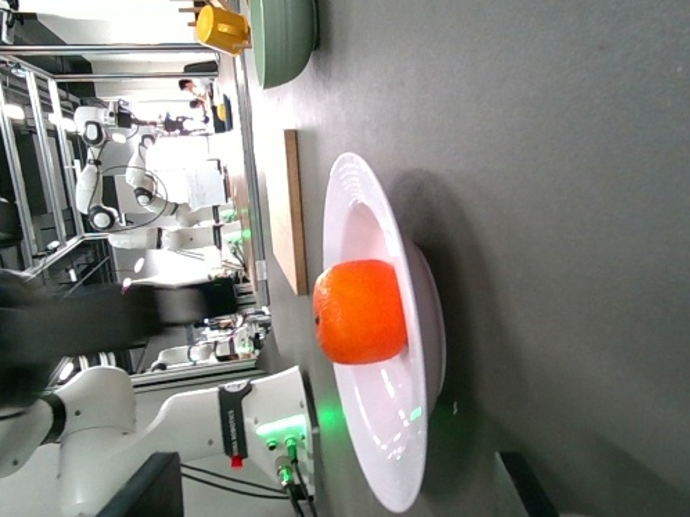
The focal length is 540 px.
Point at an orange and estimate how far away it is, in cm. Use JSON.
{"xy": [359, 312], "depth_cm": 31.5}
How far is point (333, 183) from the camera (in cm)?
36.9
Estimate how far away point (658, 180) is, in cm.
14.2
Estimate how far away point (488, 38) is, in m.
0.218
